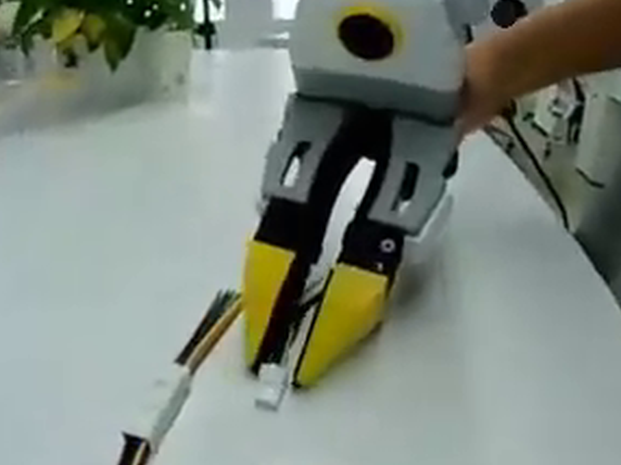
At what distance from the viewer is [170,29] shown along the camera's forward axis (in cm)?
66.8

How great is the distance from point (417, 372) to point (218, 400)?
0.081 metres

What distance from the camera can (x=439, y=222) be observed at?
0.189 m

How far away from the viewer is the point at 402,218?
0.182 m

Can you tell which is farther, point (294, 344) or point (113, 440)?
point (294, 344)

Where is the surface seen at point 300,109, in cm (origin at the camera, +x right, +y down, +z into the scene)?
(-0.4, -5.9, 21.5)

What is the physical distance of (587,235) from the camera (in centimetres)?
31.1

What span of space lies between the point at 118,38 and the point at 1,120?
0.307 m

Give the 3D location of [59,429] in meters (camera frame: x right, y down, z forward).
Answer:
(-0.089, 0.069, 0.135)

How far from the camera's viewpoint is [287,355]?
0.180 m

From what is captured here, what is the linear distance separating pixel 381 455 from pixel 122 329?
0.124m

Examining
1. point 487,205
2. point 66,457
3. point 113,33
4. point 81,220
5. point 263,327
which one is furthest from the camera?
point 113,33

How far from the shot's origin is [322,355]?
16.3 cm

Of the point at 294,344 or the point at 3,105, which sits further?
the point at 3,105

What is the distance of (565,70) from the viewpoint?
0.272 meters

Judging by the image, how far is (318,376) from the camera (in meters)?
0.171

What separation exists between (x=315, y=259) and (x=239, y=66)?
1.079 metres

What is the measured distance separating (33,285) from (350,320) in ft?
0.567

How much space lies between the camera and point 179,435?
14.0cm

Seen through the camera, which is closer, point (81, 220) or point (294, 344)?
point (294, 344)

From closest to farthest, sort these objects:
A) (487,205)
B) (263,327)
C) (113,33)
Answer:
(263,327)
(487,205)
(113,33)

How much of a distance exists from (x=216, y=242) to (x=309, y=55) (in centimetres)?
12.6

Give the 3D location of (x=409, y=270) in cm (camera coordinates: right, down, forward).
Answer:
(5.5, 2.0, 24.9)
